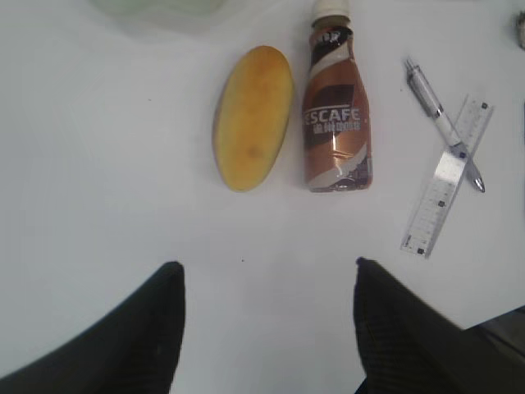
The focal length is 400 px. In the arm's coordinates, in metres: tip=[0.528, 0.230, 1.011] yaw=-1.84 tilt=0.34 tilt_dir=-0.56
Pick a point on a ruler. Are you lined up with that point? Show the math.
Ruler: at (432, 209)
Going straight down, the gripper lands at: (239, 206)
Offset right in the picture ≈ 0.185 m
Offset up in the picture ≈ -0.004 m
Picture right, in the arm's axes = (cos(yaw), sin(yaw)) = (cos(-1.84), sin(-1.84)) = (-0.266, -0.964)
Picture up, in the arm's axes = (-sin(yaw), cos(yaw)) = (0.964, -0.266)
Move = offset right · picture right + offset up · picture up = 0.185 · (-0.266, -0.964) + (-0.004) · (0.964, -0.266) = (-0.053, -0.177) m
Target = tip + move = (0.528, 0.230) + (-0.053, -0.177) = (0.475, 0.053) m
Length of the move = √((-0.053)² + (-0.177)²) = 0.185 m
Lined up (within 0.02 m)? 0.185 ≥ 0.02, so no
